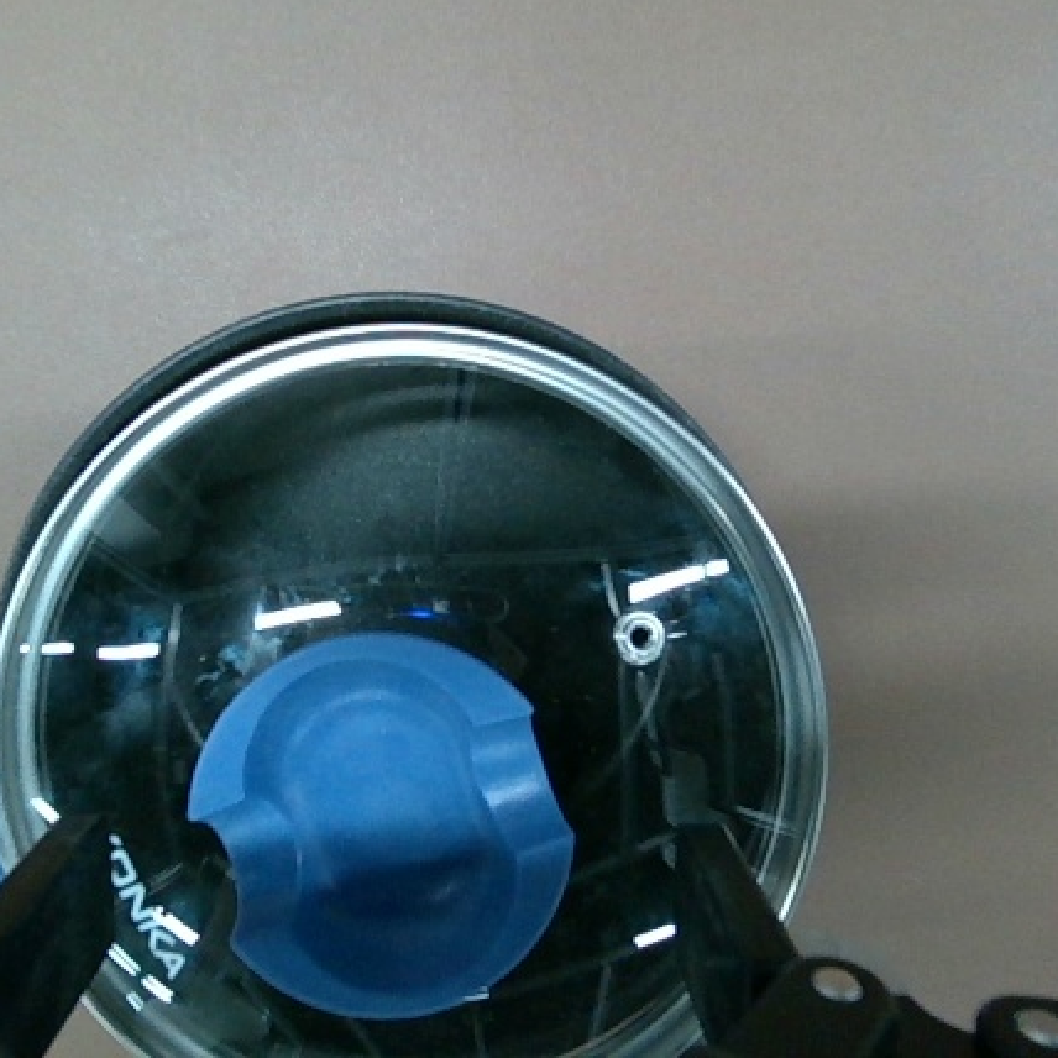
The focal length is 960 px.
**Which one's further back, the blue knob or the lid @ x=381, y=532?**
the lid

**Is the width of the blue knob above 9 centimeters?**
nope

